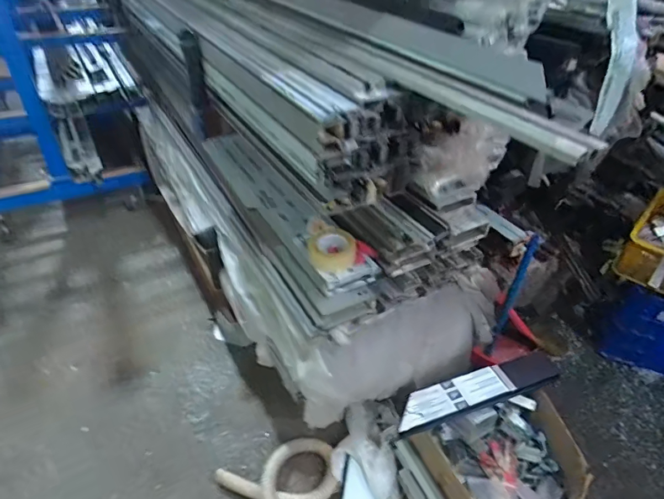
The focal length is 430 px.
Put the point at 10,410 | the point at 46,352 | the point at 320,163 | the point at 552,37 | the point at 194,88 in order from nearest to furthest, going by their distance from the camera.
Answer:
the point at 320,163 < the point at 552,37 < the point at 194,88 < the point at 10,410 < the point at 46,352

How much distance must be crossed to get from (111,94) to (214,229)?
1.250 metres

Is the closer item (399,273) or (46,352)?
(399,273)

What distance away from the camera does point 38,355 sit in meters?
1.876

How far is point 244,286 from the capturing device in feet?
4.740

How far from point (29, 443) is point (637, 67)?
7.366 ft

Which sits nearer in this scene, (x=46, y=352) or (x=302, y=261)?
(x=302, y=261)

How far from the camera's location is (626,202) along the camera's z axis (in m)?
2.124

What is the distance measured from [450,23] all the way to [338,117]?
1.348 ft

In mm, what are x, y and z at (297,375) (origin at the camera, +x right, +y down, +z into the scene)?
(-95, 346, 1175)

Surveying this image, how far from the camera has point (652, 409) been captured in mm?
1763

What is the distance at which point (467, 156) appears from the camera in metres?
0.935

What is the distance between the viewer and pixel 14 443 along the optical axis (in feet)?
5.102

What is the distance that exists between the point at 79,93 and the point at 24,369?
1366mm

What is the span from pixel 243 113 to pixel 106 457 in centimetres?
130.0

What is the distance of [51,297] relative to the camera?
2.135 meters

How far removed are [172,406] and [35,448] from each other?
472 mm

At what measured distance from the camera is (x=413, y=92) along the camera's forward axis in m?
0.788

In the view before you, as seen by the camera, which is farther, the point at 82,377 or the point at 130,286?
the point at 130,286

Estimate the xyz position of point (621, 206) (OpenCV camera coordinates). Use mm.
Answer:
(1426, -214, 2111)

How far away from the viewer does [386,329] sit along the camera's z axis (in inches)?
48.55

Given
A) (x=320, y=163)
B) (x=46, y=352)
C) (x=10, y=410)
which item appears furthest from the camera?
(x=46, y=352)

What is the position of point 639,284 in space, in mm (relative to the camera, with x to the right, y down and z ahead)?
(1243, 140, 1731)
